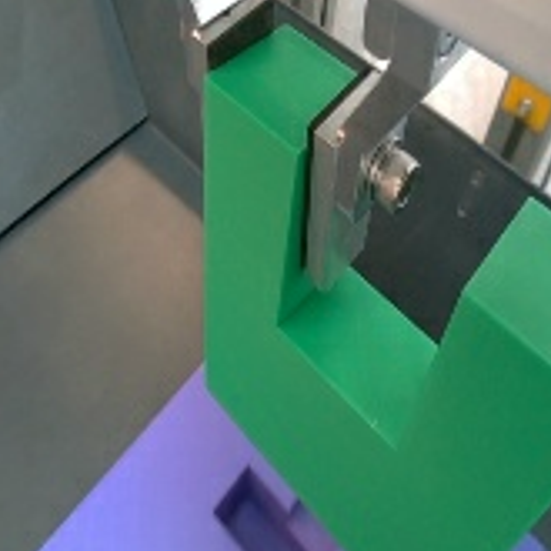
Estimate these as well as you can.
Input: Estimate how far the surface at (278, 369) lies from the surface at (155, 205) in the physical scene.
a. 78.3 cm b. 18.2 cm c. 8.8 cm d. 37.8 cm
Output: d
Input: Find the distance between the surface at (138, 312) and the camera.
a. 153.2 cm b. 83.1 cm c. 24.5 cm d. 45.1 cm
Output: d
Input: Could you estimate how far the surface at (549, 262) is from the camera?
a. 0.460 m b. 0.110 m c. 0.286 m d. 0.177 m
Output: b
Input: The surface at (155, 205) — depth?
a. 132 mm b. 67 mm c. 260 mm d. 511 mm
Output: d
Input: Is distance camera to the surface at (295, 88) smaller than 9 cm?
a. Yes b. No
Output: b
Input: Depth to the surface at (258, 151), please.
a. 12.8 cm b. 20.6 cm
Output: a
